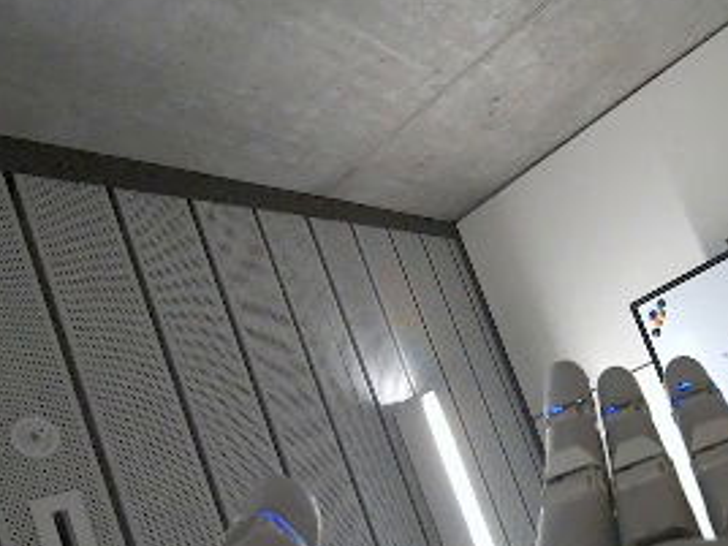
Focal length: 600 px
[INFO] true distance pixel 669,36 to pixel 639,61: 0.12 m
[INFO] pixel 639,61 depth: 2.13 m
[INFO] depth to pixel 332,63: 1.66 m
